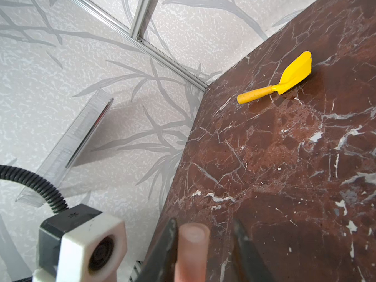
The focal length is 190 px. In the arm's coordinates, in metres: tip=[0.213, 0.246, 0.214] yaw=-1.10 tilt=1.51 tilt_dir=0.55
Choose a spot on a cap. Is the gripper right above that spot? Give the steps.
Cap: at (191, 252)
Spot straight below the gripper: (199, 226)
Gap right in the picture ≈ -0.004 m
Gap up in the picture ≈ -0.009 m
Picture right, in the arm's axes = (cos(yaw), sin(yaw)) = (cos(-1.10), sin(-1.10)) = (0.454, -0.891)
Picture up, in the arm's axes = (-sin(yaw), cos(yaw)) = (0.891, 0.454)
Move = gap right · picture right + gap up · picture up = -0.004 · (0.454, -0.891) + (-0.009) · (0.891, 0.454) = (-0.010, -0.001) m
Target = tip + move = (0.213, 0.246) + (-0.010, -0.001) = (0.203, 0.245) m
Length of the move = √((-0.010)² + (-0.001)²) = 0.010 m
Lined up (within 0.02 m)? 0.010 < 0.02, so yes
